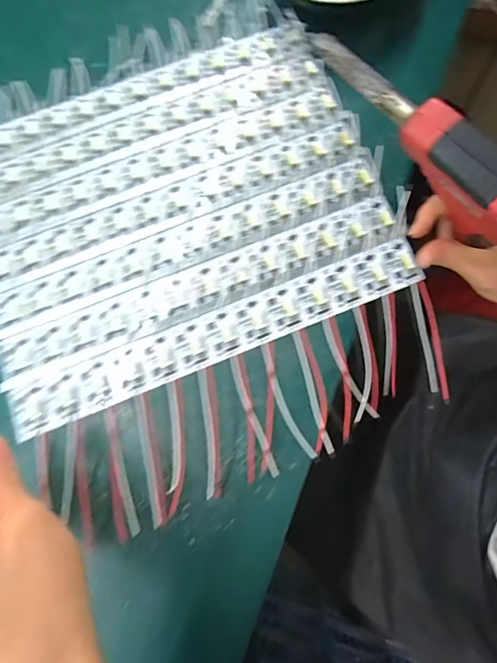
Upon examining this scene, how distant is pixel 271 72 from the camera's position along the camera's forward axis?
304 mm

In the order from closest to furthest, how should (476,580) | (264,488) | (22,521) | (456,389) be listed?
(22,521)
(264,488)
(476,580)
(456,389)

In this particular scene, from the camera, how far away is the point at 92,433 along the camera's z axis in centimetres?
28.1

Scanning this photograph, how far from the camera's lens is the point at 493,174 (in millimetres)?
186

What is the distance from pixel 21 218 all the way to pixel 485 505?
42.4cm

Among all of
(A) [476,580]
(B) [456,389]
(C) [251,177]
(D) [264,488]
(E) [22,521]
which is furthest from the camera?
(B) [456,389]

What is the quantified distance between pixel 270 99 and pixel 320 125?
1.82 inches

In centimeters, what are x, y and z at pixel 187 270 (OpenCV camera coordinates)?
(-4.3, -4.5, 28.7)

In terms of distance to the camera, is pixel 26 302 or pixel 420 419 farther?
pixel 420 419

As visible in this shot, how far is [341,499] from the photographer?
1.517 ft

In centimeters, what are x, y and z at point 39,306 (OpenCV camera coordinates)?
(-14.6, -1.9, 29.2)

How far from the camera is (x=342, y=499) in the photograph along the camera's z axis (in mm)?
462

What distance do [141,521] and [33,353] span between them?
13.1 cm

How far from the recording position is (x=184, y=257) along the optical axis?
0.288 m

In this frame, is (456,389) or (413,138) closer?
(413,138)

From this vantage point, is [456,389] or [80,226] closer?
[80,226]

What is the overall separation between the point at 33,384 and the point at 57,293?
2.49 inches

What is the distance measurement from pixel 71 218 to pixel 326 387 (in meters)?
0.225

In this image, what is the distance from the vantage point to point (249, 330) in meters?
0.275

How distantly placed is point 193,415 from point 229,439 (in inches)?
1.11

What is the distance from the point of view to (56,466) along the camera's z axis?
0.280m

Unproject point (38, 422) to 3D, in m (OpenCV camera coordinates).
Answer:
(-0.138, 0.058, 0.283)

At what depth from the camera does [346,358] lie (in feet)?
0.888
